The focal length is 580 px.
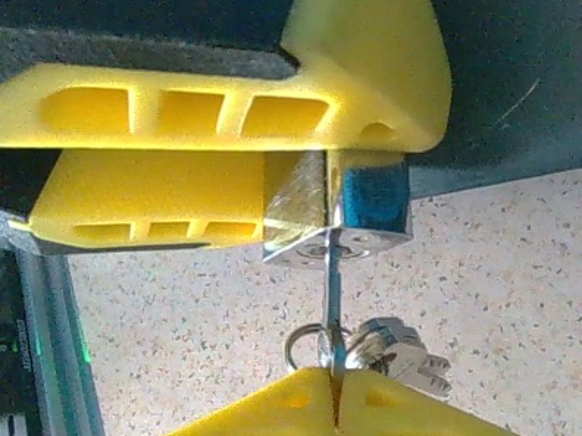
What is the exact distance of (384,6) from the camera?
68 mm

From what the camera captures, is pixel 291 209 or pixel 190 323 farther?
pixel 190 323

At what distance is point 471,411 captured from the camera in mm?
236

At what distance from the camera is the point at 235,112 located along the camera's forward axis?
0.07 m

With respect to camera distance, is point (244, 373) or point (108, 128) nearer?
point (108, 128)

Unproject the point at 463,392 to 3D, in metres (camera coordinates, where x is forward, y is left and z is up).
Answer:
(0.240, -0.072, -0.073)

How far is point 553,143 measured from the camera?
0.09m

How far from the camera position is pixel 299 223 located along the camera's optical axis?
0.302 feet

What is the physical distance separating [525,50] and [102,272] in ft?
1.22

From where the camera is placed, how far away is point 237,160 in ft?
0.35

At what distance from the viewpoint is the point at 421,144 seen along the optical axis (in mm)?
82

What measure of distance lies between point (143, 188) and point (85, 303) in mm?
339

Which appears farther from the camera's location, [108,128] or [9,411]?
[9,411]

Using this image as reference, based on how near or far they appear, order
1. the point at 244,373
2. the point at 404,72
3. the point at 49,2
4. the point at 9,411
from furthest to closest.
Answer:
the point at 9,411, the point at 244,373, the point at 404,72, the point at 49,2

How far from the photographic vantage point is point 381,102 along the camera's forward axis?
68mm

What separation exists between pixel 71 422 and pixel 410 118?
36.8cm

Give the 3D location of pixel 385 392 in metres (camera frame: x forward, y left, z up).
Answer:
(0.081, -0.013, -0.025)

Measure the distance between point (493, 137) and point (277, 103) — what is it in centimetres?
4.6

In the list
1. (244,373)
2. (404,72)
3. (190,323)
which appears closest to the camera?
(404,72)

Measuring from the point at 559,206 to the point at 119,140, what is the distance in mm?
218

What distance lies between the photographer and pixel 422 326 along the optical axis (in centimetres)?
26.0

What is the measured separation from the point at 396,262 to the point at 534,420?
9.2cm

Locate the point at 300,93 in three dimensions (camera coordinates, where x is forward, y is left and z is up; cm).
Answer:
(6.3, -0.1, 1.4)
